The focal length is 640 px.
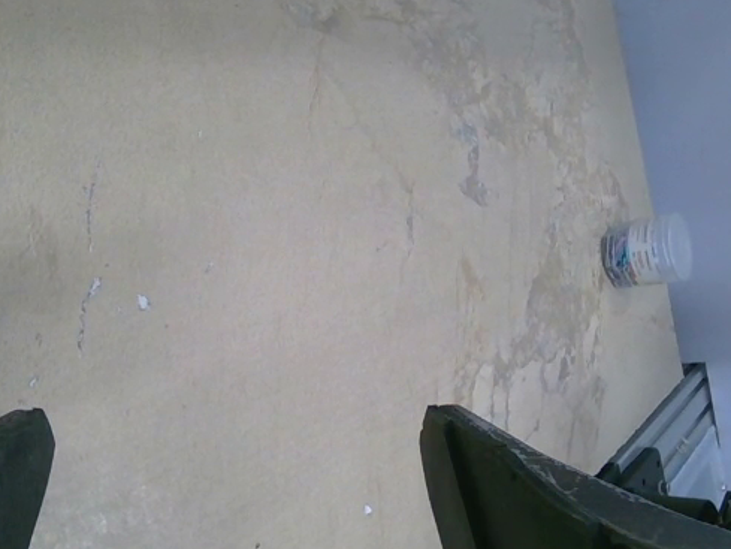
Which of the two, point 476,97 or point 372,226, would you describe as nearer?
point 372,226

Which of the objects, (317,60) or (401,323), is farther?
(401,323)

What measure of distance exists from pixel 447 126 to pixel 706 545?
384mm

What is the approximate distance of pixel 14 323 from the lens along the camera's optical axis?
204mm

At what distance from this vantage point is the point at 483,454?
4.75 inches

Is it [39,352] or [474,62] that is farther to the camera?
[474,62]

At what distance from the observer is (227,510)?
0.859 ft

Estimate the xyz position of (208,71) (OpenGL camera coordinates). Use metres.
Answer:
(-0.071, 0.091, -0.286)

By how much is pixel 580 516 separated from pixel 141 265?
0.202 meters

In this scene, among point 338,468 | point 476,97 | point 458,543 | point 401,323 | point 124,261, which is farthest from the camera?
point 476,97

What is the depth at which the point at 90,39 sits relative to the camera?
24.2 centimetres

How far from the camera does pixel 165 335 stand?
0.250 m

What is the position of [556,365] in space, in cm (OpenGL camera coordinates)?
(14.4, -7.1, -51.4)

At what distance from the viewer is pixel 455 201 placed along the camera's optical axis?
0.432m

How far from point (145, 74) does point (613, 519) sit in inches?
9.56

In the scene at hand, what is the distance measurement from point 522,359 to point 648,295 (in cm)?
27.4

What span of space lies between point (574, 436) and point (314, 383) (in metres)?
0.292

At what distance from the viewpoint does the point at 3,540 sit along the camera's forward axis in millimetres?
110

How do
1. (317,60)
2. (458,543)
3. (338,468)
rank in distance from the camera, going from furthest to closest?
(317,60) > (338,468) > (458,543)

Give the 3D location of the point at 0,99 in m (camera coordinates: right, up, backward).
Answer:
(-0.128, 0.062, -0.212)

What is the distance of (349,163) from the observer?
35.4 cm

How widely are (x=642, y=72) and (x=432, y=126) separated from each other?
0.413 meters

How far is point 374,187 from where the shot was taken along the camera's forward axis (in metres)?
0.368
